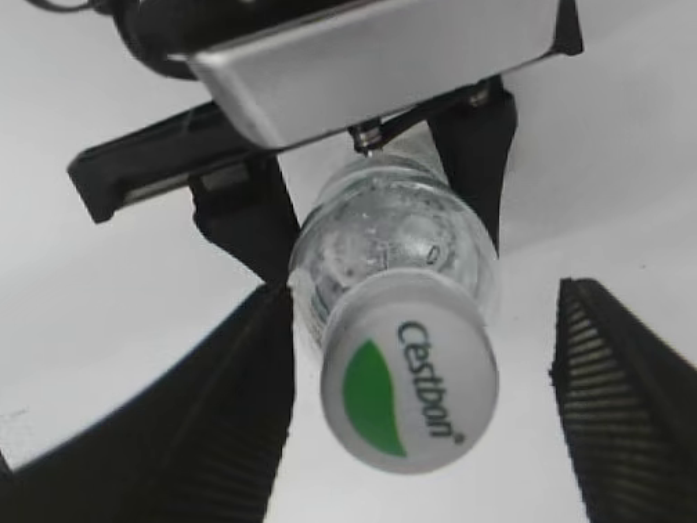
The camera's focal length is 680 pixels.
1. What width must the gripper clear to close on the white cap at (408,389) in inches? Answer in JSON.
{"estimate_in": 1.1}
